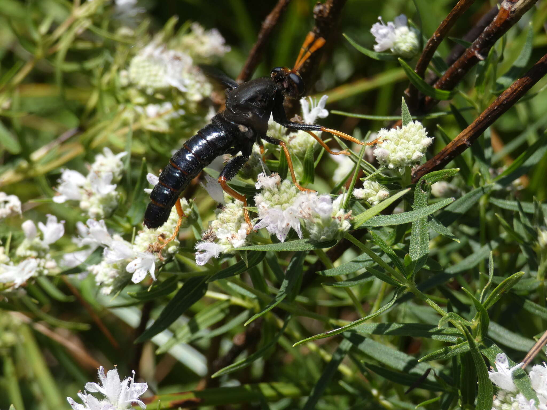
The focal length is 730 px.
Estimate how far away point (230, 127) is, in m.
0.116
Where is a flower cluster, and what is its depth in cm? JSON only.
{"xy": [297, 209], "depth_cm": 9.4}
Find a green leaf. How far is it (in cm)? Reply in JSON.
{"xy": [354, 322], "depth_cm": 9.3}
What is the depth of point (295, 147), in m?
0.113
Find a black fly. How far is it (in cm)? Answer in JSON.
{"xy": [236, 135], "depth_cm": 11.6}
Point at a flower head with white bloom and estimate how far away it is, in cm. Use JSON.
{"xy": [93, 185], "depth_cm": 11.9}
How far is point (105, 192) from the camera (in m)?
0.117
